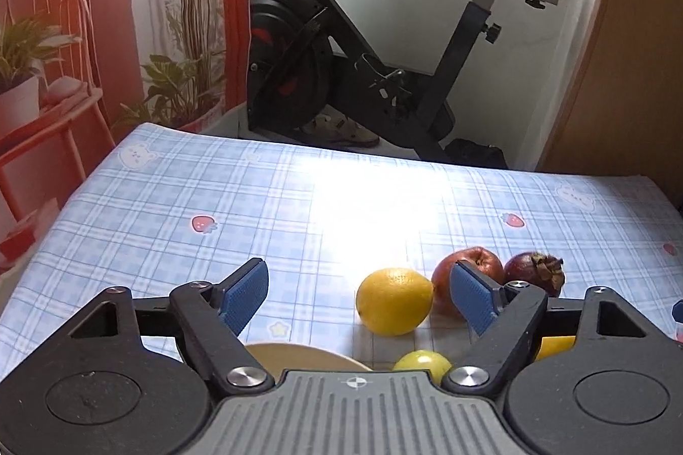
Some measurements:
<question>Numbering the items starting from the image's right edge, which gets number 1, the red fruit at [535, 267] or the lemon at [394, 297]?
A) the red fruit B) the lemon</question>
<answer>A</answer>
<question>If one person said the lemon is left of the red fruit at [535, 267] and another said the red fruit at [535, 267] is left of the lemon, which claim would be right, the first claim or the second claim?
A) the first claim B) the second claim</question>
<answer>A</answer>
